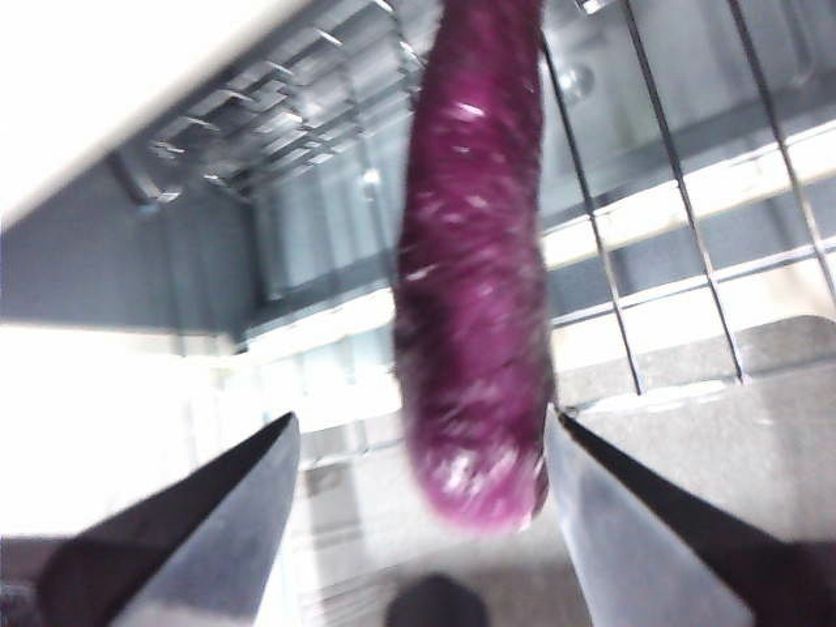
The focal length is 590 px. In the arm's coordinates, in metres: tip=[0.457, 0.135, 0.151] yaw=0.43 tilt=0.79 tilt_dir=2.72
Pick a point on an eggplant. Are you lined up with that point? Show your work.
Eggplant: at (477, 281)
Spot straight below the gripper: (433, 453)
Error right in the image ~ 0.010 m
Error up in the image ~ 0.036 m
Image right, in the arm's axes = (cos(yaw), sin(yaw)) = (cos(0.43), sin(0.43)) = (0.909, 0.417)
Image up, in the arm's axes = (-sin(yaw), cos(yaw)) = (-0.417, 0.909)
Move = error right * image right + error up * image up = 0.010 * (0.909, 0.417) + 0.036 * (-0.417, 0.909) = (-0.006, 0.037) m
New position = tip + move = (0.457, 0.135) + (-0.006, 0.037) = (0.451, 0.172) m
Distance to move = sqrt((-0.006)**2 + 0.037**2) = 0.037 m
Lined up (within 0.02 m)? 0.037 >= 0.02, so no
